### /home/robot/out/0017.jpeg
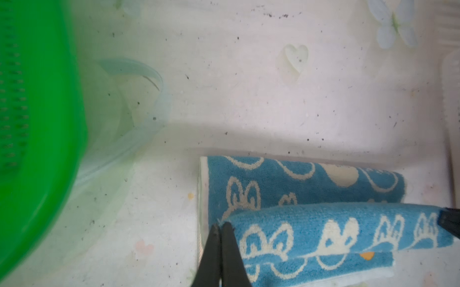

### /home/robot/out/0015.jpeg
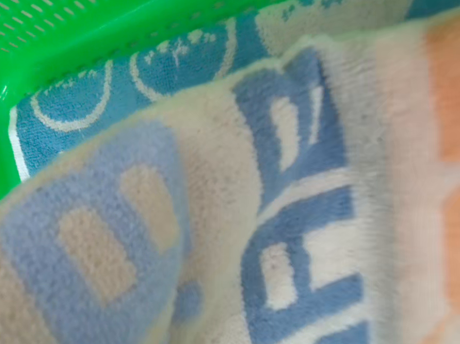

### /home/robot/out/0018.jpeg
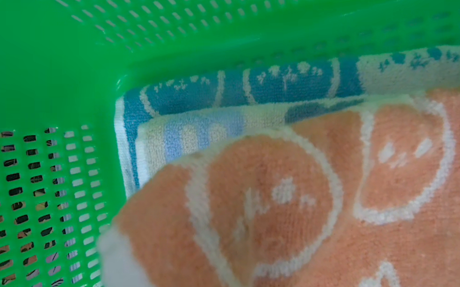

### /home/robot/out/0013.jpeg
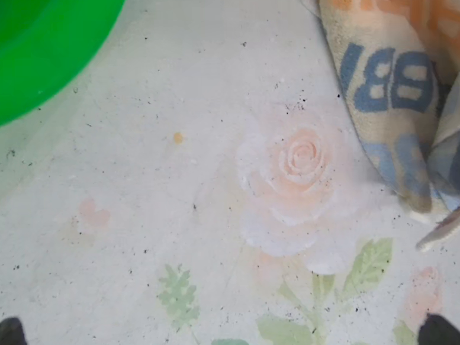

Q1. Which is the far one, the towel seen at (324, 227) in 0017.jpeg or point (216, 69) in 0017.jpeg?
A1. Point (216, 69) in 0017.jpeg.

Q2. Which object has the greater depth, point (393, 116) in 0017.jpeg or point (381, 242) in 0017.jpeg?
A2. Point (393, 116) in 0017.jpeg.

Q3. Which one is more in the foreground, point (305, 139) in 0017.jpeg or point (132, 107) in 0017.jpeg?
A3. Point (132, 107) in 0017.jpeg.

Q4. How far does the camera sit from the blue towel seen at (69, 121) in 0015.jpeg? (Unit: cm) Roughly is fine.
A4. Roughly 17 centimetres.

